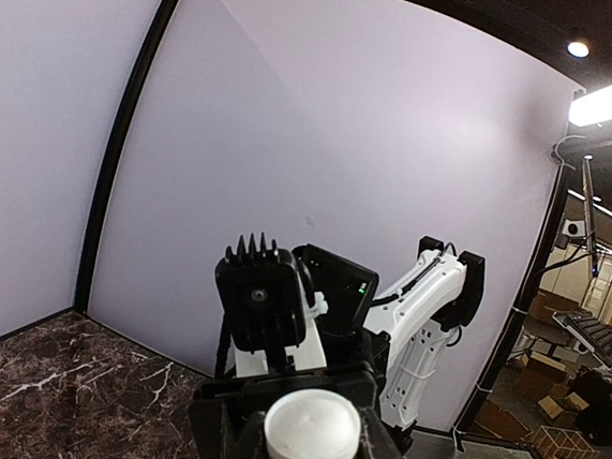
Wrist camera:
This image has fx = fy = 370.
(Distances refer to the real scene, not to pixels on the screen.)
The distance separating the spot at (142,4) and the spot at (499,134) is roughly 859 mm.
The distance separating the spot at (523,382) and the spot at (138,403) is roughly 3660 mm.
The distance separating the spot at (349,80) and the spot at (561,380) is roughly 3632 mm.
Depth comparison of the spot at (138,403) and the spot at (142,4): the farther is the spot at (142,4).
